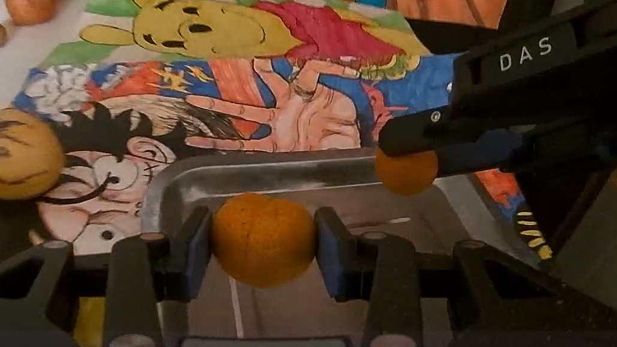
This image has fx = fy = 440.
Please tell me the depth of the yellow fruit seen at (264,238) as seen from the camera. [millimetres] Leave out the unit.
121
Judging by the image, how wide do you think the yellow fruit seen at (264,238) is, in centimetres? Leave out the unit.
3.1
